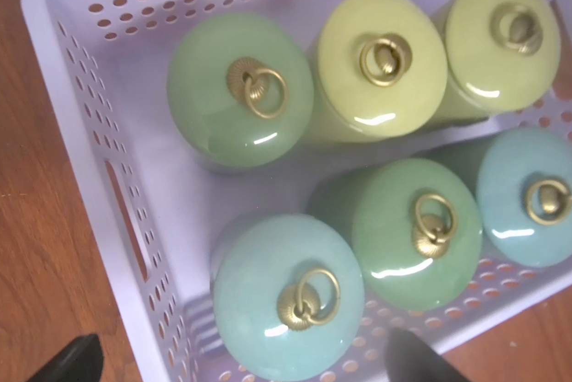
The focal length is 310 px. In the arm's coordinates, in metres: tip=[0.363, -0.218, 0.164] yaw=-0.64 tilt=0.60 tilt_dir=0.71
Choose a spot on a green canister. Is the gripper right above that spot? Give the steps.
Green canister: pixel (401, 209)
Spot straight below the gripper: (229, 291)
Gap right in the picture ≈ 0.091 m
Gap up in the picture ≈ 0.037 m
Picture right, in the arm's axes = (cos(yaw), sin(yaw)) = (cos(-0.64), sin(-0.64)) = (0.802, -0.597)
Picture up, in the arm's axes = (-sin(yaw), cos(yaw)) = (0.597, 0.802)
Move = gap right × picture right + gap up × picture up = 0.091 × (0.802, -0.597) + 0.037 × (0.597, 0.802) = (0.095, -0.025) m
Goal = tip + move = (0.363, -0.218) + (0.095, -0.025) = (0.458, -0.243) m
Length of the move = √(0.095² + (-0.025)²) = 0.098 m
Lined up (within 0.02 m)? 0.098 ≥ 0.02, so no
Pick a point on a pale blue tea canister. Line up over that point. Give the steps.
Pale blue tea canister: pixel (521, 168)
Spot straight below the gripper: (229, 291)
Gap right in the picture ≈ 0.169 m
Gap up in the picture ≈ 0.058 m
Picture right, in the arm's axes = (cos(yaw), sin(yaw)) = (cos(-0.64), sin(-0.64)) = (0.802, -0.597)
Picture up, in the arm's axes = (-sin(yaw), cos(yaw)) = (0.597, 0.802)
Move = gap right × picture right + gap up × picture up = 0.169 × (0.802, -0.597) + 0.058 × (0.597, 0.802) = (0.170, -0.054) m
Goal = tip + move = (0.363, -0.218) + (0.170, -0.054) = (0.533, -0.272) m
Length of the move = √(0.170² + (-0.054)²) = 0.178 m
Lined up to begin with (within 0.02 m)? 0.178 ≥ 0.02, so no
